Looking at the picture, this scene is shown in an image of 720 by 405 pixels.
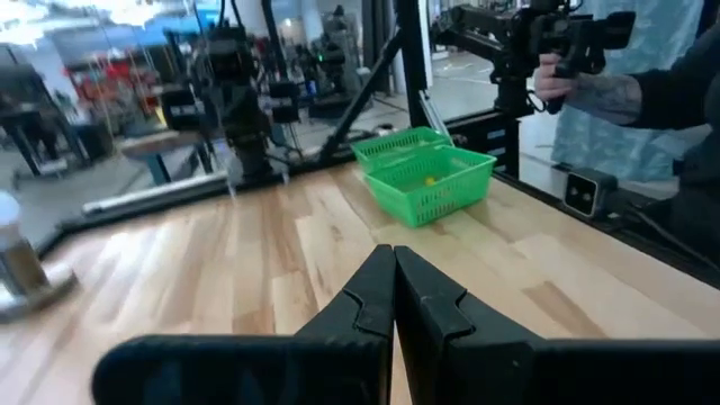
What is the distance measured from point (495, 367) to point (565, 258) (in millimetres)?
360

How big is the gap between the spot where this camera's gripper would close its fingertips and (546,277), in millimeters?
283

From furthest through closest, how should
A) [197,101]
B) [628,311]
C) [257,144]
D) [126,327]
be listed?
[257,144]
[197,101]
[126,327]
[628,311]

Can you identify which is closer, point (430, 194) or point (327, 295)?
point (327, 295)

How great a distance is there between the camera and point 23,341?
40.7 cm

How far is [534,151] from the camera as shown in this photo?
2.600m

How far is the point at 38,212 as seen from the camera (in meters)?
2.981

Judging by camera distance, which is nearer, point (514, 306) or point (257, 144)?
point (514, 306)

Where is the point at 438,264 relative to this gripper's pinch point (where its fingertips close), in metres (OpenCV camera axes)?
(0.070, 0.043, 0.275)

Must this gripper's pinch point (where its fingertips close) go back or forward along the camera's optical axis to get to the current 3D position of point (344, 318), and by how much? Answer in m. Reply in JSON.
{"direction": "back", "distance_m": 0.045}

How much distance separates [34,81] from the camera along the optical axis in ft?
11.150

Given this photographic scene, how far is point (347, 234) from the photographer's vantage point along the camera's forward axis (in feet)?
1.585

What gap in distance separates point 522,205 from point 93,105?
4232 mm

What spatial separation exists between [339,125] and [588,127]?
6.830ft

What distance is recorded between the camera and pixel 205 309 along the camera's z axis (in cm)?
39.3

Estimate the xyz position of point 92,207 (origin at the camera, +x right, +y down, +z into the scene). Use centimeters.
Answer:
(-57.2, 0.4, 76.5)

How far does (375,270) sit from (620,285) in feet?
1.035

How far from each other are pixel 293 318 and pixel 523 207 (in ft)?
1.007

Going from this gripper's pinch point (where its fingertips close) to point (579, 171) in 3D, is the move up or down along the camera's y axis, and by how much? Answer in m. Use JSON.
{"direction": "up", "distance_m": 0.060}

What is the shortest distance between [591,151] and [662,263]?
225.6 centimetres

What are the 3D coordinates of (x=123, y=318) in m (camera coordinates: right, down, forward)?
(-0.270, 0.128, 0.408)

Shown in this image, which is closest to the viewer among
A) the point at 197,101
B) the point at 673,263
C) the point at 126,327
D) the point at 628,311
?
the point at 628,311

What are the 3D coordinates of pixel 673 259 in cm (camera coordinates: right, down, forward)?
(28.5, 4.9, 33.0)

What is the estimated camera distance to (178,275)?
0.471 metres

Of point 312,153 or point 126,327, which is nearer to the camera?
point 126,327

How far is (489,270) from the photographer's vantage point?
0.361 metres

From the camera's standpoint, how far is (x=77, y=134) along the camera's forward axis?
3.601 m
